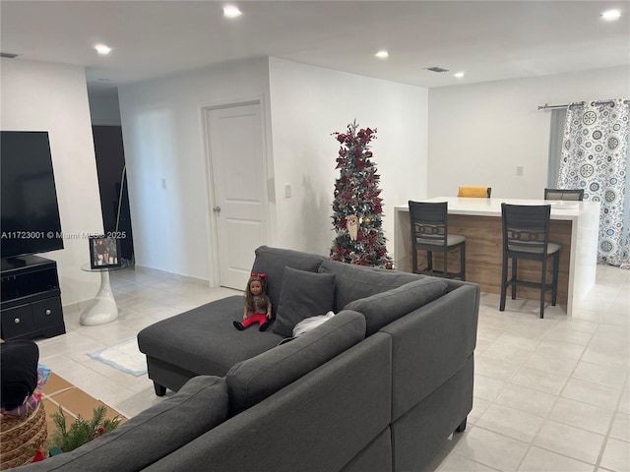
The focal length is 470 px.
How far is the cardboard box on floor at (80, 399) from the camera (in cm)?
217.0
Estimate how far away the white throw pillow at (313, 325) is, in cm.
250.8
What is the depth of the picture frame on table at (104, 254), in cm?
441.0
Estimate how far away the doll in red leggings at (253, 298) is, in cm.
293.2
